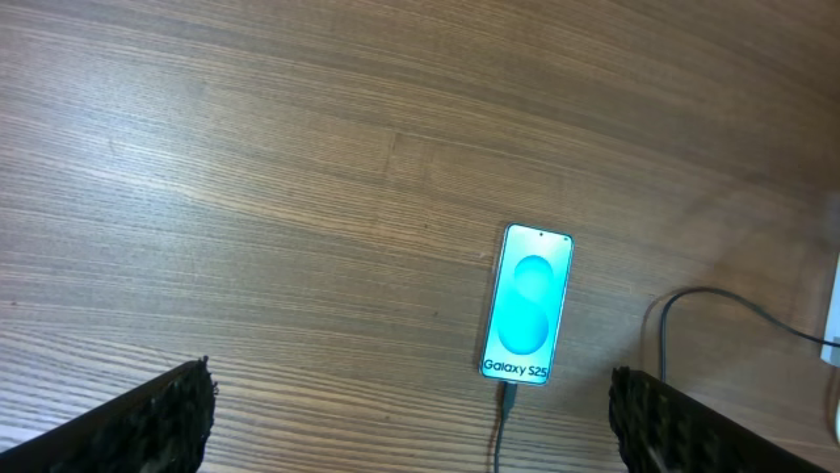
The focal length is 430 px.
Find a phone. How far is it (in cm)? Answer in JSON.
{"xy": [534, 258], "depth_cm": 40.2}
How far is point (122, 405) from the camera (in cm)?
6.9
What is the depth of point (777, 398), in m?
0.47
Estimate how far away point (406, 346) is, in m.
0.39
